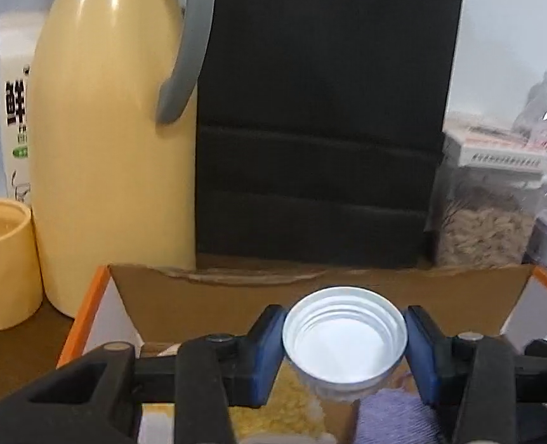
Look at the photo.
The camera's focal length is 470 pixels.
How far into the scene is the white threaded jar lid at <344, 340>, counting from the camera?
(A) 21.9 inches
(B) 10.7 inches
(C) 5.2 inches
(C) 5.2 inches
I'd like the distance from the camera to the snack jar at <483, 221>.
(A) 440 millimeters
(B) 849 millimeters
(A) 440 millimeters
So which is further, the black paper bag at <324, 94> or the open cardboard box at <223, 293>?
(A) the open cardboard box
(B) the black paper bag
(B) the black paper bag
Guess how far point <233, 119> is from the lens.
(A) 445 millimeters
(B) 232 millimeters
(A) 445 millimeters
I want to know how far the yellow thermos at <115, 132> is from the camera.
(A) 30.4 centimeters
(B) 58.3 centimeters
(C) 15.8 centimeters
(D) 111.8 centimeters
(A) 30.4 centimeters
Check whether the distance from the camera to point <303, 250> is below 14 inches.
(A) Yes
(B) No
(B) No
